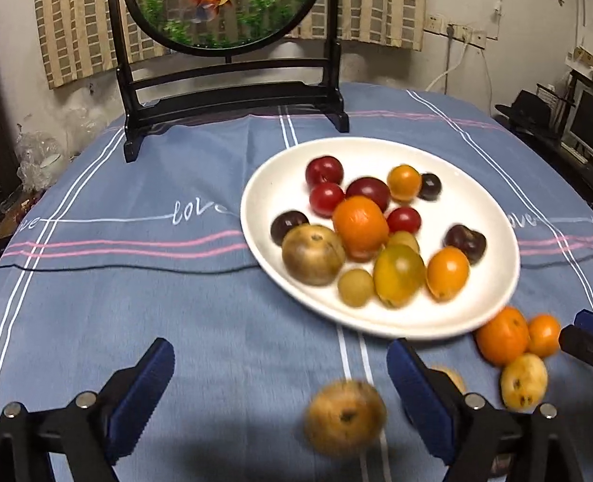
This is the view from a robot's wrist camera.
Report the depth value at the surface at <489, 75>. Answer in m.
about 0.978 metres
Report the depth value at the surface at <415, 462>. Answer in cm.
about 12.4 centimetres
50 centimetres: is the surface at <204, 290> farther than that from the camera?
no
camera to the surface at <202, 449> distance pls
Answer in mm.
about 129 millimetres
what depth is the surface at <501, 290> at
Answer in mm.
about 183 millimetres
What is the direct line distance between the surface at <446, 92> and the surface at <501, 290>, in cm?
about 121.1 centimetres
